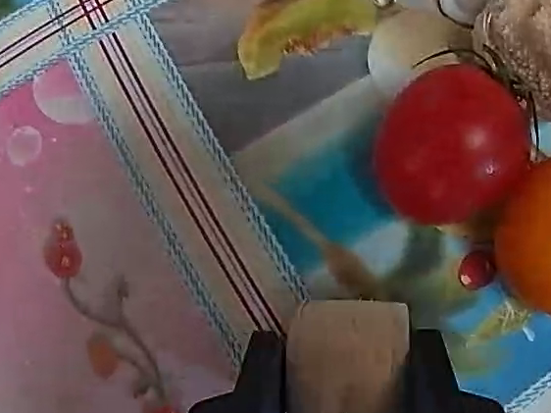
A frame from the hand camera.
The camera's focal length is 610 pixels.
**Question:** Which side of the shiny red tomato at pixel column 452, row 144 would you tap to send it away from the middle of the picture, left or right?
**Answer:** left

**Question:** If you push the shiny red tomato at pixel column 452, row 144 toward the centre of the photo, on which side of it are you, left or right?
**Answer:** right

